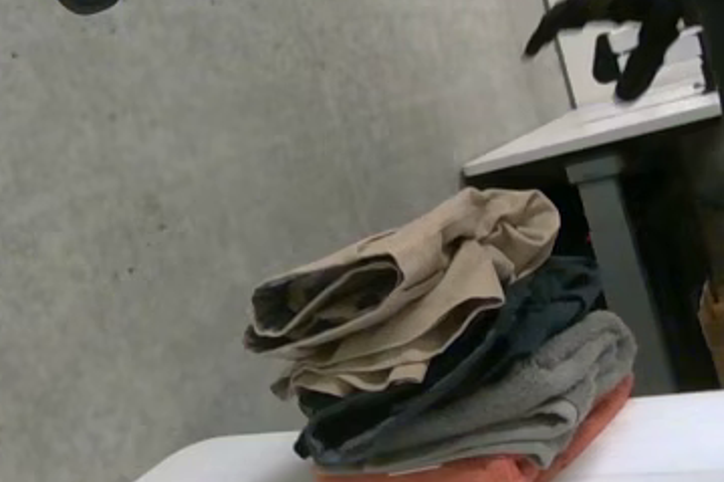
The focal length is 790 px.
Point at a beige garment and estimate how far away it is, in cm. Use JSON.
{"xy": [359, 287], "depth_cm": 57.0}
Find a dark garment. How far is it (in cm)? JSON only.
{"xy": [547, 299], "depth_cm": 56.4}
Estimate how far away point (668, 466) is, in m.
0.546
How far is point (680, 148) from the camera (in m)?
1.824
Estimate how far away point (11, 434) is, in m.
0.727
